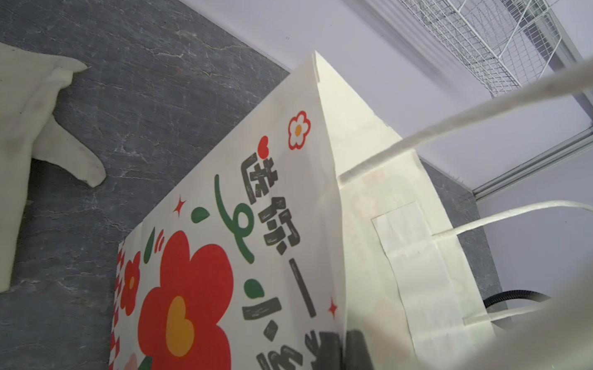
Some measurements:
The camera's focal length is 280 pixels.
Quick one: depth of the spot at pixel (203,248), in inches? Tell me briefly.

Roughly 6.5 inches.

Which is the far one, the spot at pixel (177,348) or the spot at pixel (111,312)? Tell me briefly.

The spot at pixel (111,312), I'd say.

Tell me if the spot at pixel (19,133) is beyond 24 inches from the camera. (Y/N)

N.

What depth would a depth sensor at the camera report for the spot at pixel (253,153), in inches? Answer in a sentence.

The camera is 6.0 inches from the spot at pixel (253,153).

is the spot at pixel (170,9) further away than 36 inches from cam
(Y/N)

N.

